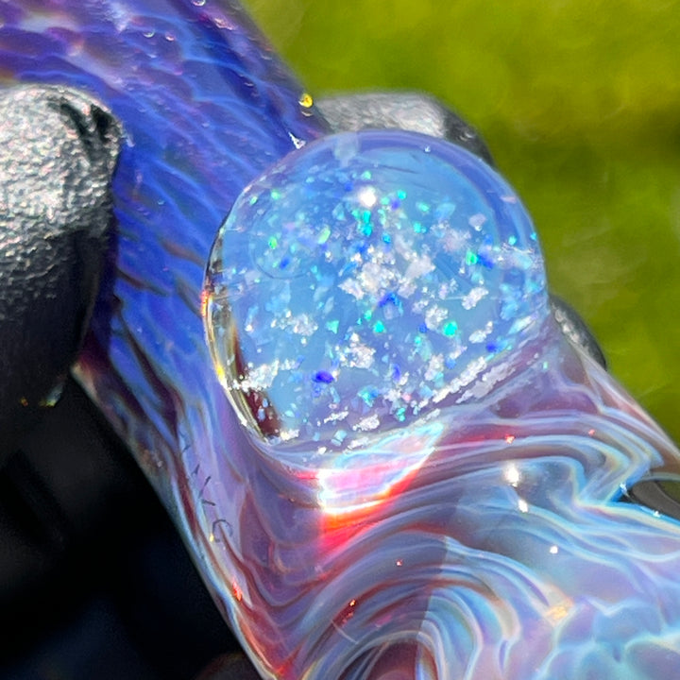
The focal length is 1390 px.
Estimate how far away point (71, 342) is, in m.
0.092
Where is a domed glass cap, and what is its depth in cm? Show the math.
Location: (370, 287)
Edge pixels: (217, 366), (523, 208)
Apparent size = √((523 − 217)² + (366 − 208)²) = 344 px
Physical size ≈ 2.1 cm
Depth = focal length × physical size / apparent size = 1390 × 2.1 / 344 = 8.5 cm
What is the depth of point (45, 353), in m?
0.090
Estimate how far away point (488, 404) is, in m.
0.085
